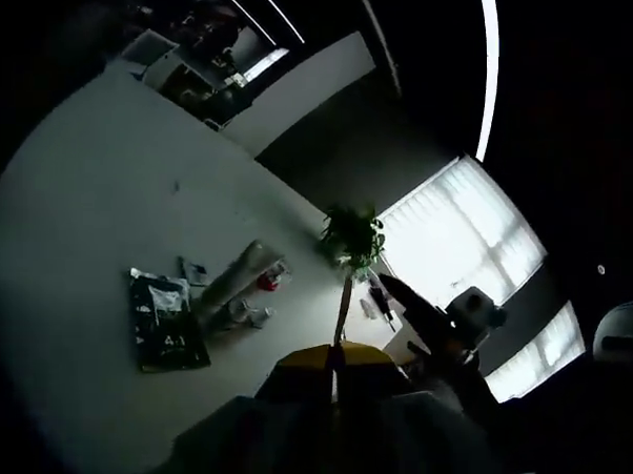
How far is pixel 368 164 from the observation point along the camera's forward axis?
288.3cm

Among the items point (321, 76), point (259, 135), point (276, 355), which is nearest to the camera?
point (276, 355)

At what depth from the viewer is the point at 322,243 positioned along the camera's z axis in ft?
3.864

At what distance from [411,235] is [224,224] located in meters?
2.345

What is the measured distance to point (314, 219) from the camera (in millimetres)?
1492

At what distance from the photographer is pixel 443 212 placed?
7.685ft

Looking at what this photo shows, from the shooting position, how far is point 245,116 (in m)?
2.449

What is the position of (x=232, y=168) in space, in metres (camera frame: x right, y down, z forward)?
(-0.350, -0.286, 0.852)

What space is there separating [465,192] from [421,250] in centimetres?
94.8

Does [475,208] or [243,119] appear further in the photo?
[243,119]

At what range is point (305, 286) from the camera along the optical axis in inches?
29.27

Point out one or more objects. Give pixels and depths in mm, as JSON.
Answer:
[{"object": "potted plant", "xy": [352, 238], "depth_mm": 1115}, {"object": "dark sachet", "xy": [167, 326], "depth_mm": 254}, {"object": "pale tube", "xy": [235, 288], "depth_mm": 317}]

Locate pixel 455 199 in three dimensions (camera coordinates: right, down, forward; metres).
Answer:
(1.696, -0.472, 2.298)

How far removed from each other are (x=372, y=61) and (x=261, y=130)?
1.894m

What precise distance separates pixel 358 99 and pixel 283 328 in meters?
3.883

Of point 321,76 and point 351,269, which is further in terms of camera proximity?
point 321,76

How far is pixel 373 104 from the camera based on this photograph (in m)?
3.099

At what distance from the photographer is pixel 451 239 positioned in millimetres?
2222
